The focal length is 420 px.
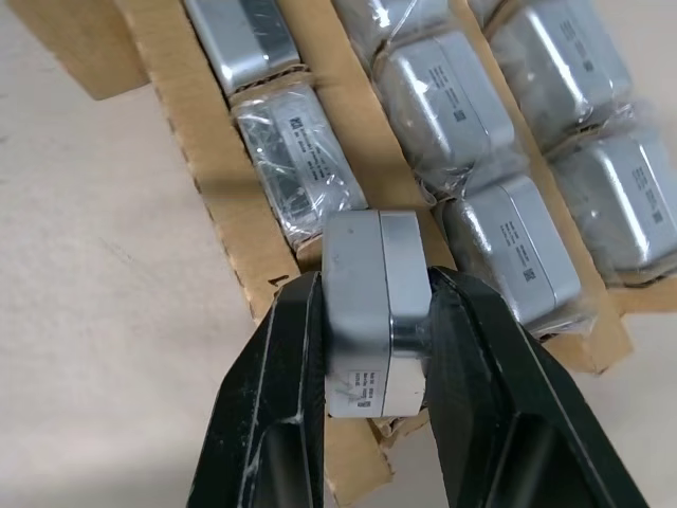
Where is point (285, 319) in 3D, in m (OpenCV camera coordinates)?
(-0.009, 0.012, 0.074)

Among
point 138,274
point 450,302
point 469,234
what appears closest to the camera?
point 450,302

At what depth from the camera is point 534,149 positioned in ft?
0.45

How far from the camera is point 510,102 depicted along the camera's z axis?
0.14m

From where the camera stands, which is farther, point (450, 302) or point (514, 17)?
point (514, 17)

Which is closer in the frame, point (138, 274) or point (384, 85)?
point (384, 85)

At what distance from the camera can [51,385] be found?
15.4cm

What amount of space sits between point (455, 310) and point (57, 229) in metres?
0.16

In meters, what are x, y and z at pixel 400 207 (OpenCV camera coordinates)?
(0.021, -0.013, 0.131)

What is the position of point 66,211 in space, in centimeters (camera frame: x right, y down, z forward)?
(-10.5, -1.5, 16.2)

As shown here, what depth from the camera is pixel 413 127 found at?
0.13 meters

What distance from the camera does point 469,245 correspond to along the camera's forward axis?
0.405ft

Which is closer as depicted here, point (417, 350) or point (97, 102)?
point (417, 350)

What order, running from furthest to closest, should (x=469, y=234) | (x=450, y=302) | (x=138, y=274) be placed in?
1. (x=138, y=274)
2. (x=469, y=234)
3. (x=450, y=302)

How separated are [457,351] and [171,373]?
0.12 m

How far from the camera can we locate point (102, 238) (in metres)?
0.16

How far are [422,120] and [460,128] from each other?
11mm

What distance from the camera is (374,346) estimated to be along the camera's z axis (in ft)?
0.27

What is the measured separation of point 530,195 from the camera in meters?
0.12

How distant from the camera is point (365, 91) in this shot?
0.13 m

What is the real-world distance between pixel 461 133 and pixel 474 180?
0.01m

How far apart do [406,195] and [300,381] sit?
8.3cm

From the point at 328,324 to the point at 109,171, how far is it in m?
0.13
